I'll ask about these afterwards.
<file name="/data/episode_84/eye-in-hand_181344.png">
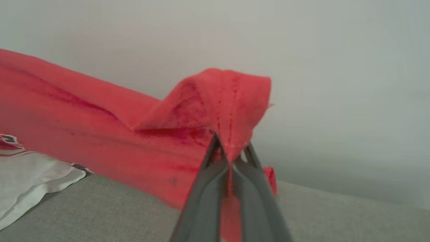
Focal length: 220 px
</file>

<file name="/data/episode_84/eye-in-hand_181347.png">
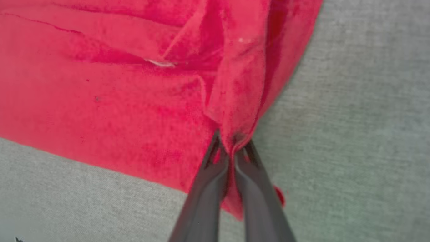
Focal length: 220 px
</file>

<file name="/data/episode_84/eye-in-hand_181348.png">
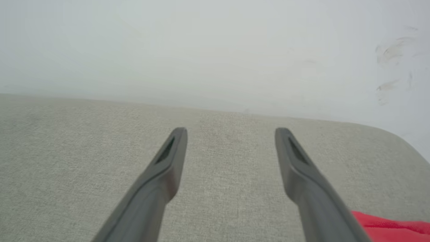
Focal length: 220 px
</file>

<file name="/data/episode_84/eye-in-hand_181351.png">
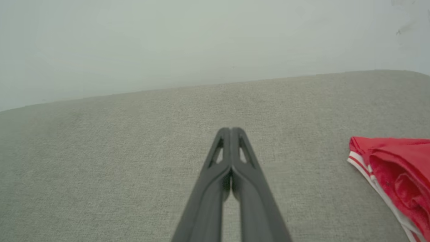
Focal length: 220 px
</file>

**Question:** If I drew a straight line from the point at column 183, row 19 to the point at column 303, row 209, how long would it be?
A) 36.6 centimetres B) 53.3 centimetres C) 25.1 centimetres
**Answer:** B

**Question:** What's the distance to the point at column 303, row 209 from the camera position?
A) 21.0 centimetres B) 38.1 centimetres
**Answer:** A

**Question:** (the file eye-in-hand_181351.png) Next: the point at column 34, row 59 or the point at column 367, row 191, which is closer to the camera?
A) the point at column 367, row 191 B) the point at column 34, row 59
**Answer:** A

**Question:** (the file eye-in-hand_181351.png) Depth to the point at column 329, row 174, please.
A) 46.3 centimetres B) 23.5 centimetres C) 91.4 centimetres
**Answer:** B

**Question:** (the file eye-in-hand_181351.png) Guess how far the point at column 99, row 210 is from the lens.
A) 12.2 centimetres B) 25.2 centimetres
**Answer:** B

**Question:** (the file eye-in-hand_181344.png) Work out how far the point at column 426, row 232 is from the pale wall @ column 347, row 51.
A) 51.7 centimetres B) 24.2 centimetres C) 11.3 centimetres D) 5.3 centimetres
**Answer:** B

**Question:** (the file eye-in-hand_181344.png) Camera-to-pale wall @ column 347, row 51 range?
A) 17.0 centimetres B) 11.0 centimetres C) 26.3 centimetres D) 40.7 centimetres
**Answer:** C

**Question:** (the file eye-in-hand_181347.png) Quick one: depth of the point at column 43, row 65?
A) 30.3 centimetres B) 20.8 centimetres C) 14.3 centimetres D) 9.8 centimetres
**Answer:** C

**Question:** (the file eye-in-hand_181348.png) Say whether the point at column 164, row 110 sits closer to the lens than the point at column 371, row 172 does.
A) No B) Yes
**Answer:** A

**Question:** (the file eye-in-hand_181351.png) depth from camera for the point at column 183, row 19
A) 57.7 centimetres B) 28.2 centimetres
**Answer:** A

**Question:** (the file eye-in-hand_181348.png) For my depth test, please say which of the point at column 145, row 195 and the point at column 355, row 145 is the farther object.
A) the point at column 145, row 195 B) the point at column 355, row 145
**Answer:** B

